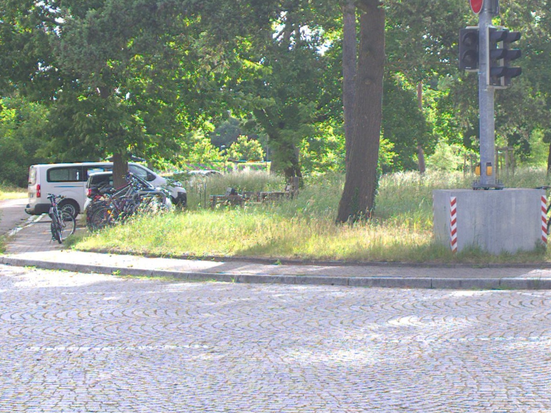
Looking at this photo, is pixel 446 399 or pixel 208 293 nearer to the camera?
pixel 446 399

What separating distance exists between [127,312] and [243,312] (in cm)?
122

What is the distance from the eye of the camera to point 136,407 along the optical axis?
1042 centimetres

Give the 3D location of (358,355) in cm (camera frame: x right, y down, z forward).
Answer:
(67, 120, 1315)

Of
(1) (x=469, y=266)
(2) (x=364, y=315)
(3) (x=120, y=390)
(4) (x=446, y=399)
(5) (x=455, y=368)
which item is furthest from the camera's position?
(1) (x=469, y=266)

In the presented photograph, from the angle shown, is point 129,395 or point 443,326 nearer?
point 129,395

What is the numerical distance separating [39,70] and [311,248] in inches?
761

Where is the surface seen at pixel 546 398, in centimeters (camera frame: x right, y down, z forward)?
(179, 126, 1077)

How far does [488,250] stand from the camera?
77.0ft

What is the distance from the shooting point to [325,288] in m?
20.7

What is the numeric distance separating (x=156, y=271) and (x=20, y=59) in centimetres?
1904

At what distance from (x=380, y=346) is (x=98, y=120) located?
29.8m

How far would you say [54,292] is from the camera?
2010 cm

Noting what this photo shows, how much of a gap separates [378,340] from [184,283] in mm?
8548

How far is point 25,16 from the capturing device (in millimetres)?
43004

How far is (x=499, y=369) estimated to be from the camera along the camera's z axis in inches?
481

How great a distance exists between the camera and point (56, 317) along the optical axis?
1640 cm

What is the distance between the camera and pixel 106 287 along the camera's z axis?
21235 mm

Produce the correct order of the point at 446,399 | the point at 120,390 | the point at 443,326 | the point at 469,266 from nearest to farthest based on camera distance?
the point at 446,399
the point at 120,390
the point at 443,326
the point at 469,266

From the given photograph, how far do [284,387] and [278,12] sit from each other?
16635mm

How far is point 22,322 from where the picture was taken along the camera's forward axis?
15.9m

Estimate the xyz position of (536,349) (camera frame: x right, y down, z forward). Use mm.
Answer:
(2147, 1168, 13386)

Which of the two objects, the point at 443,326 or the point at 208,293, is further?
the point at 208,293
